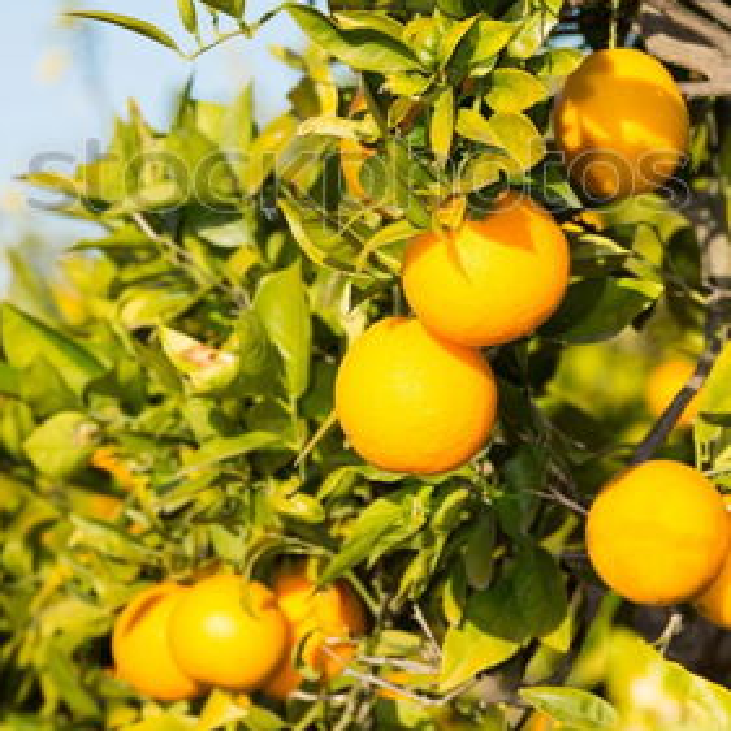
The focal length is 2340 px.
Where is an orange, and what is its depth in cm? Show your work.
Position in the image: (414, 399)
Opposite edges: (342, 362), (487, 438)
Size in the image = √((487 − 342)² + (438 − 362)²) = 164 px
Real size ≈ 7.5 cm
Distance from the camera = focal length × real size / size in the image = 2340 × 7.5 / 164 = 107.0 cm
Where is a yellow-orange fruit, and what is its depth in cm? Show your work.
Position in the image: (490, 274)
Opposite edges: (412, 305), (565, 240)
Size in the image = √((565 − 412)² + (305 − 240)²) = 166 px
Real size ≈ 7.4 cm
Distance from the camera = focal length × real size / size in the image = 2340 × 7.4 / 166 = 104.3 cm
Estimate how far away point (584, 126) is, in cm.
111.6
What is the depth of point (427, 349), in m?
1.07
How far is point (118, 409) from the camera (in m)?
1.42
